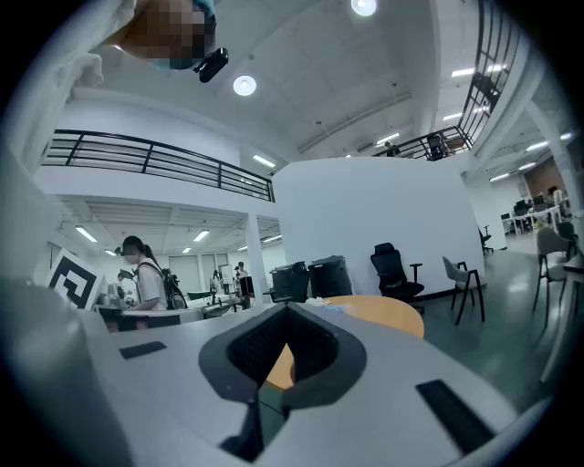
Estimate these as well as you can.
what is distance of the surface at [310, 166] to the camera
approx. 2.998 m
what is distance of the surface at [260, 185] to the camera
approx. 3.841 m
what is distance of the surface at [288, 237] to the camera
approx. 3.380 m
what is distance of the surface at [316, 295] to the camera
approx. 2.064 m
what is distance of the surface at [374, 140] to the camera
approx. 5.160 m
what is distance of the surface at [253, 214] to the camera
approx. 3.016 m
